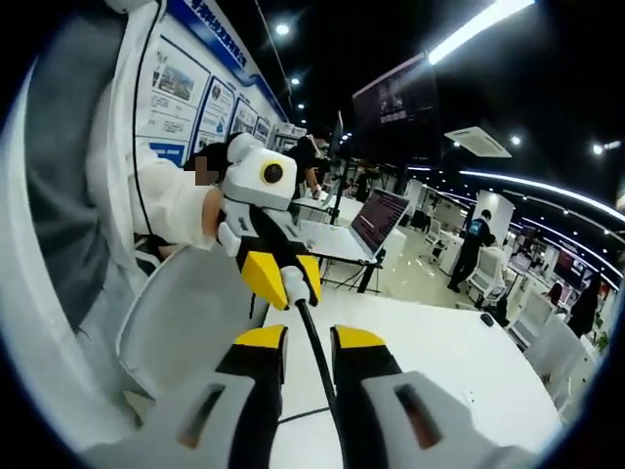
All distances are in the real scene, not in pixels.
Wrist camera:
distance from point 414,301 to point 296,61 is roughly 417 cm
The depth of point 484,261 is 203 cm.
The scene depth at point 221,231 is 18 cm.
